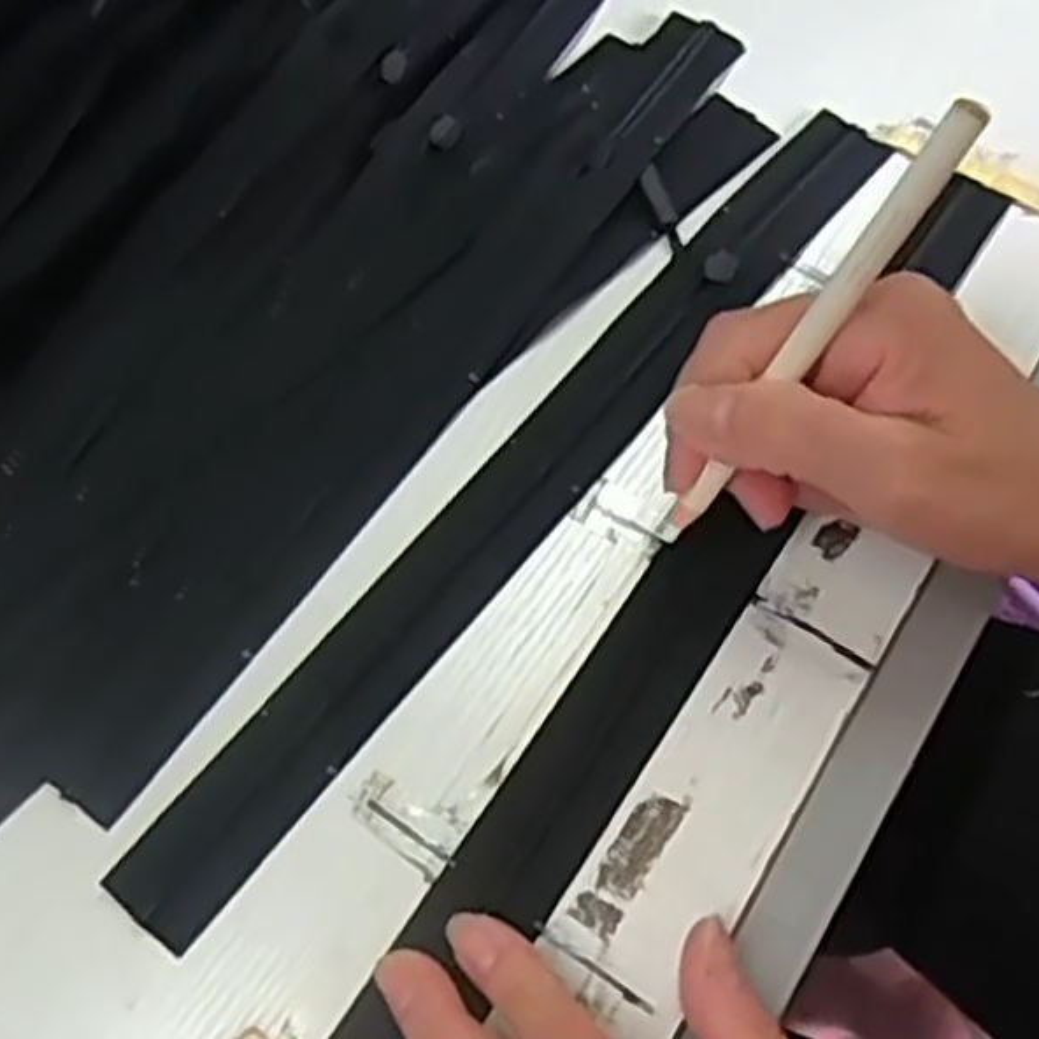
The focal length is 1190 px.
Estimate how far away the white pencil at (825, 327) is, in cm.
30.1
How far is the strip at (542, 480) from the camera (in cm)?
37.6
